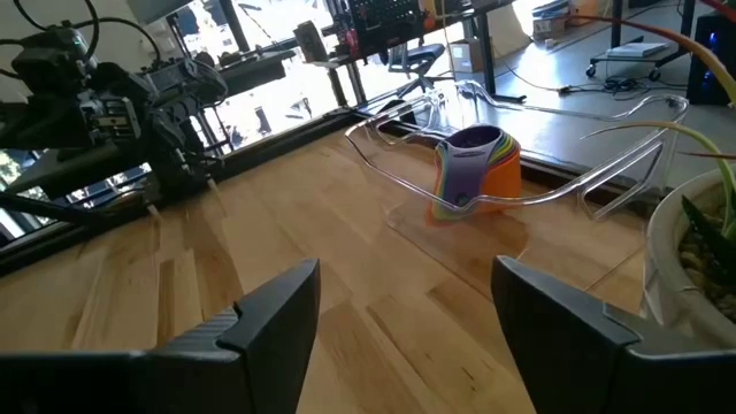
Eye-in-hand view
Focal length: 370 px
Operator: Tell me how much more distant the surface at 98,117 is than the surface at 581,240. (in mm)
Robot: 155 millimeters
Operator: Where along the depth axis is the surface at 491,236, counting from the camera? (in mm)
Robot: 353 millimeters
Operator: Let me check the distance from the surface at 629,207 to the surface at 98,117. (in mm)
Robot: 609 millimeters
